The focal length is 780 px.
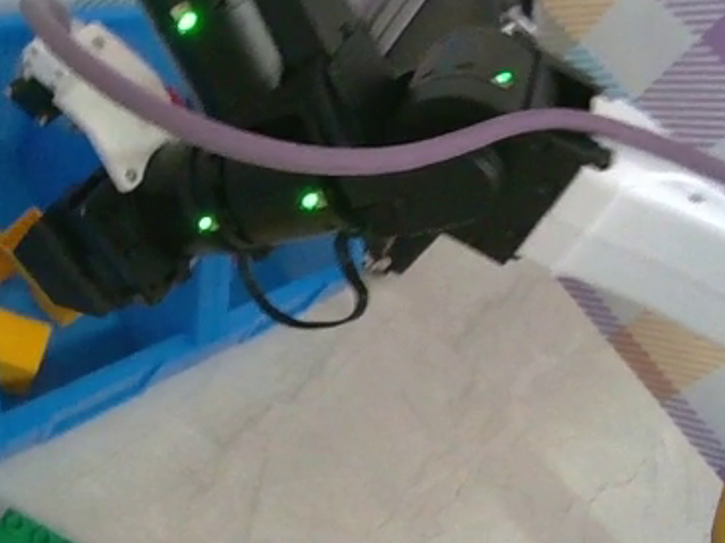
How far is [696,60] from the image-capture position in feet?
2.513

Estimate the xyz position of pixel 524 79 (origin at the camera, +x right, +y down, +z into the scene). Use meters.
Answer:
(0.059, -0.070, 0.282)

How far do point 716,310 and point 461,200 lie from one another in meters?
0.108

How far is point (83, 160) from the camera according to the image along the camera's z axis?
491mm

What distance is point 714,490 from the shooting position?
773 mm

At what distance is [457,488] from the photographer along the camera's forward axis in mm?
598

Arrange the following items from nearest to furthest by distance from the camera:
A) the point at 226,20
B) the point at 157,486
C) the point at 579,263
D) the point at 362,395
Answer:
the point at 226,20 → the point at 579,263 → the point at 157,486 → the point at 362,395

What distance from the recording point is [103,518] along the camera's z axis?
1.445 ft

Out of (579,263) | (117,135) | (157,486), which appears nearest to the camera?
(579,263)

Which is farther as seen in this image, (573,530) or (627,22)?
(627,22)

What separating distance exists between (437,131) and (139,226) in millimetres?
153

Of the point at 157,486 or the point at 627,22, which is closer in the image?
the point at 157,486

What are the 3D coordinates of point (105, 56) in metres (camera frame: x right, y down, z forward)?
(-0.116, -0.097, 0.339)

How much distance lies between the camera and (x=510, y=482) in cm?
63.2

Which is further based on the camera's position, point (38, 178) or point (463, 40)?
point (38, 178)

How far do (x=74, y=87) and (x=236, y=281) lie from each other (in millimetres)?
279

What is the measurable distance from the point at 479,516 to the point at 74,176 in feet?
1.250

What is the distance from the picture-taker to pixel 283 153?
0.248 metres

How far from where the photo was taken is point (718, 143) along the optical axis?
0.775 meters

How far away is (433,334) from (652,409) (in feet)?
0.870

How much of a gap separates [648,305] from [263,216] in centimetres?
15.4

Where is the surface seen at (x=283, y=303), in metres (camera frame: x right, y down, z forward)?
(-0.055, 0.021, 0.536)

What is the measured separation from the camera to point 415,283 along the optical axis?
712 millimetres
